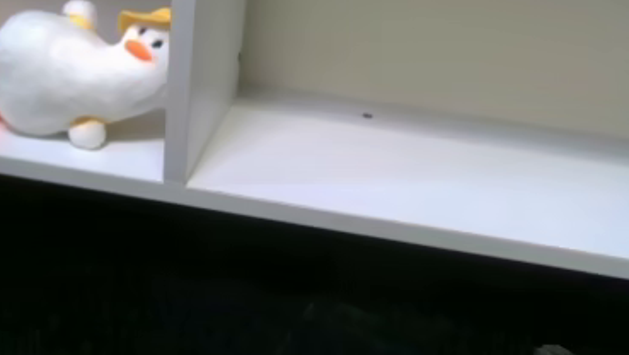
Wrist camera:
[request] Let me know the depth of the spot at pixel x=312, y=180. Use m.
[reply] approx. 0.338 metres
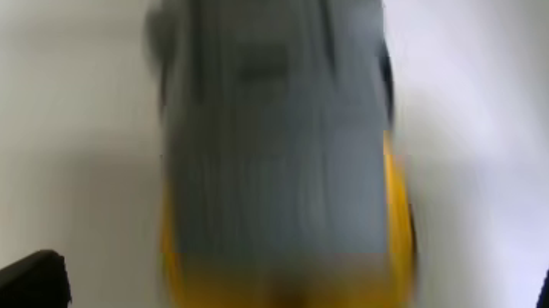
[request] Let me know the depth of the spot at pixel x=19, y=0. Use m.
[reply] approx. 0.175 metres
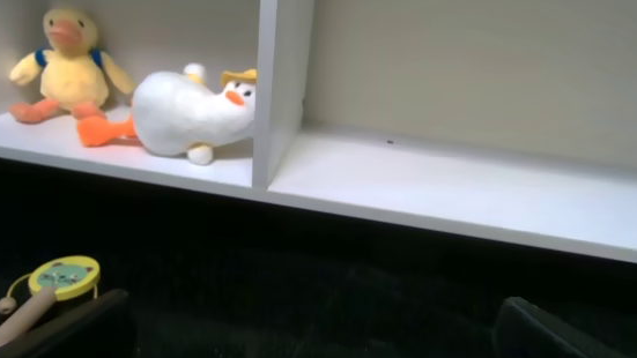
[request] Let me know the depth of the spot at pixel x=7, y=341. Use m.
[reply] approx. 0.246 metres
